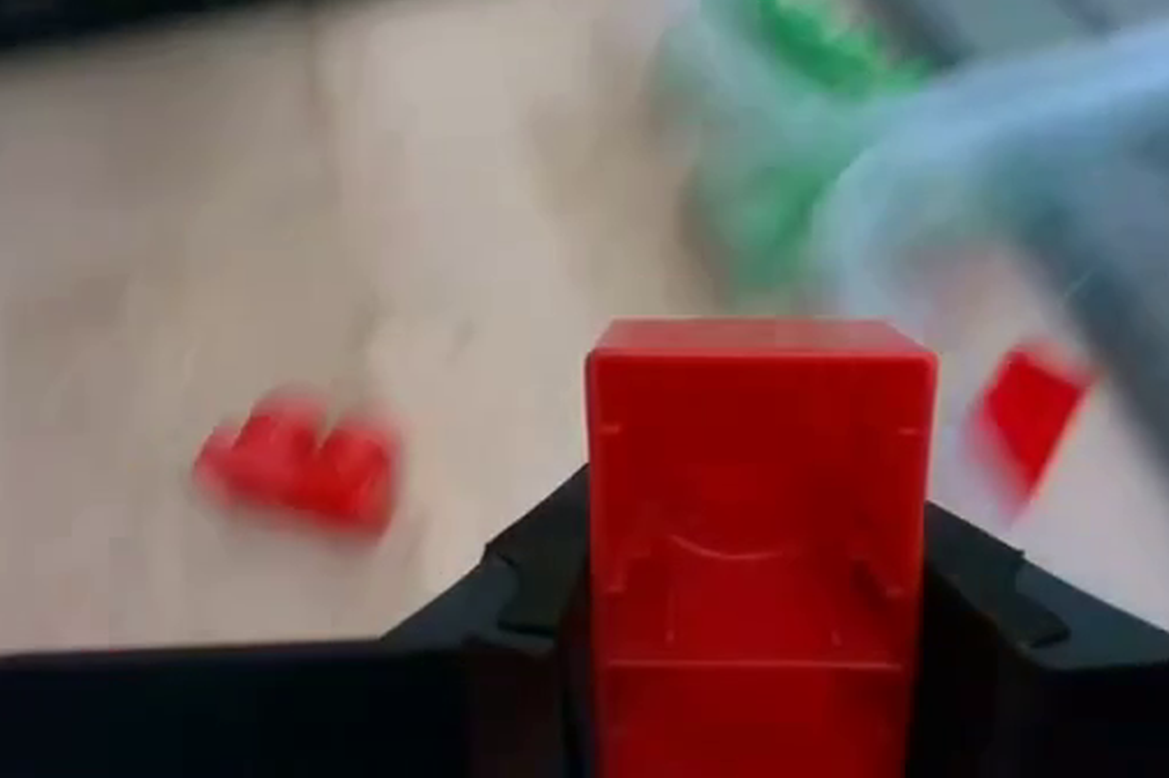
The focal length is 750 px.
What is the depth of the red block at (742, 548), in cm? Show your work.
Real span ≈ 3.3 cm
Opposite edges: (591, 548), (920, 548)
Span in pixels = 920 - 591 = 329 px
Distance from the camera = focal length × real span / span in pixels = 750 × 3.3 / 329 = 7.5 cm
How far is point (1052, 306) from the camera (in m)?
0.343
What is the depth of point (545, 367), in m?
0.317
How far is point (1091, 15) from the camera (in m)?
0.296
